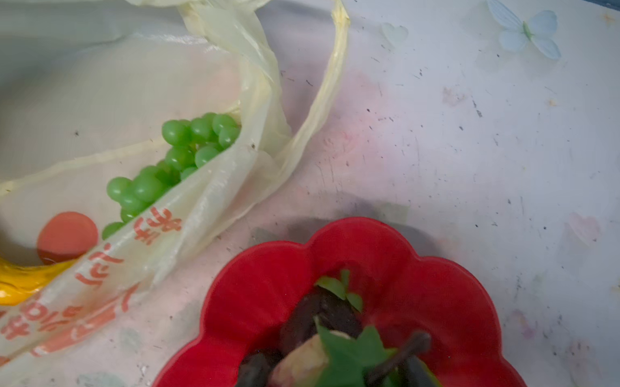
lens-to-point [228, 132] distance	22.2 cm
larger camera distance point [292, 329] or point [527, 206]	Point [527, 206]
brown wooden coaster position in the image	Not in the image
